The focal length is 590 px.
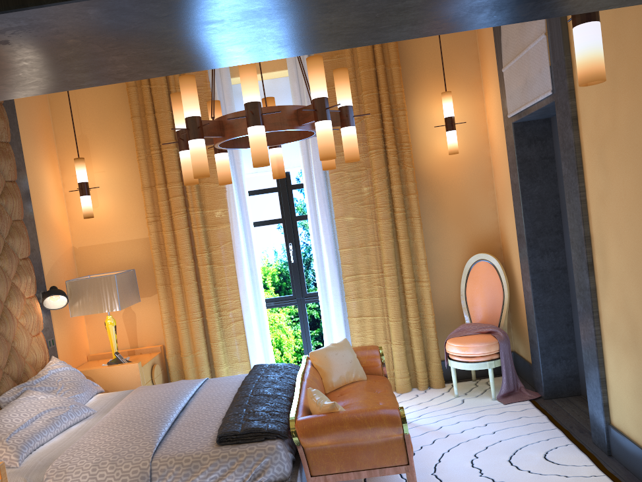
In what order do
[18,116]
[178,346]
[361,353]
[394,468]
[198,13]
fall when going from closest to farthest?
[198,13] < [394,468] < [361,353] < [18,116] < [178,346]

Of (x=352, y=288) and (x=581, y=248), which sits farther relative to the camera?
(x=352, y=288)

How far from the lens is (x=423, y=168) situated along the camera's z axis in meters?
5.30

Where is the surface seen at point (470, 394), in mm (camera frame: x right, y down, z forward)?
(1258, 1289, 4886)

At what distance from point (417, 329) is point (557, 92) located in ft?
7.77

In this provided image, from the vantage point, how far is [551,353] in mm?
4534

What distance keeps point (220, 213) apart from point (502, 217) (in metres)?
2.50

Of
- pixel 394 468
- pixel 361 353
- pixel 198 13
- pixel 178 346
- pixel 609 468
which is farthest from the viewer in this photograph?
pixel 178 346

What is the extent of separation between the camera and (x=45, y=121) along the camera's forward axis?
524 cm

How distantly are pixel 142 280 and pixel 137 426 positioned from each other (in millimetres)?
2228

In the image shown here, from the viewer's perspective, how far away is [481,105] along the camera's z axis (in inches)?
207

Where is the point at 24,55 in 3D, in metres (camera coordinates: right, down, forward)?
(-0.67, -0.42, 1.33)

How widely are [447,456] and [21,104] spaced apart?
4.30 m

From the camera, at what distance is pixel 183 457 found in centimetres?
301

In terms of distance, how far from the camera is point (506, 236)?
514 cm

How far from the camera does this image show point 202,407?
371cm

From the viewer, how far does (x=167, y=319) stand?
523cm

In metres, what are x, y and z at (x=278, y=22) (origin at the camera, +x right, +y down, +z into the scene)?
(-0.10, -0.50, 1.35)

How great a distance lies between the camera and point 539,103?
3.87 m

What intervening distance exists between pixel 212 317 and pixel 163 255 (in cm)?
72

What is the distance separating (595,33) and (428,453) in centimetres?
280

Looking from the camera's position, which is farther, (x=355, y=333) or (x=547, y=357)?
(x=355, y=333)
